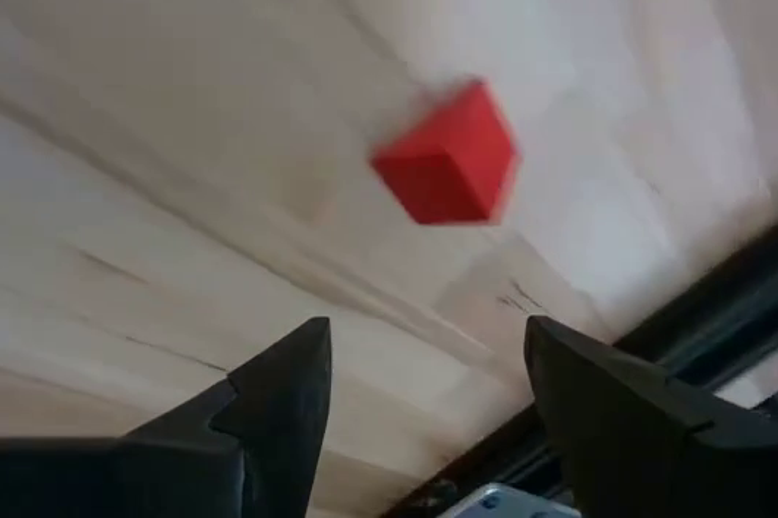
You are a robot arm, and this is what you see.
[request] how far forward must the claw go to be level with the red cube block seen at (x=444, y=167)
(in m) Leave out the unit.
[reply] 0.037
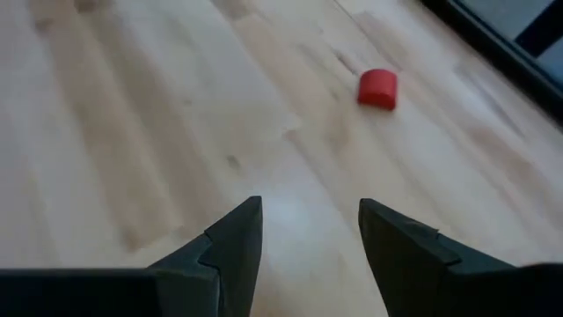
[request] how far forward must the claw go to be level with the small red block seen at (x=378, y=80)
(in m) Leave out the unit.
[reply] 0.189
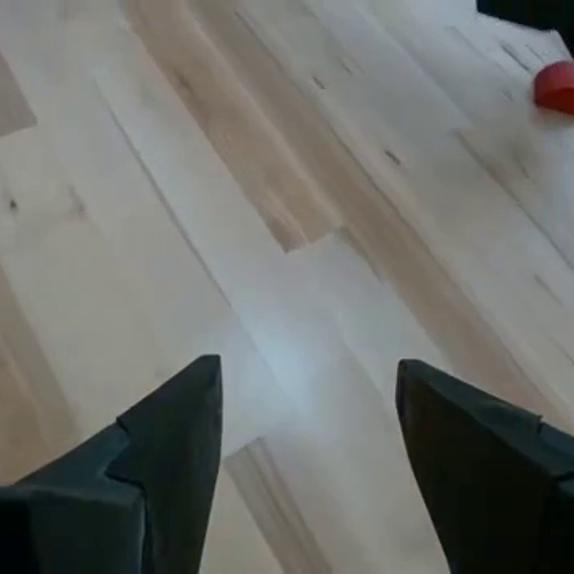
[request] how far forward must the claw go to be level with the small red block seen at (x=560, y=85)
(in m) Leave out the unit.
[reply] 0.300
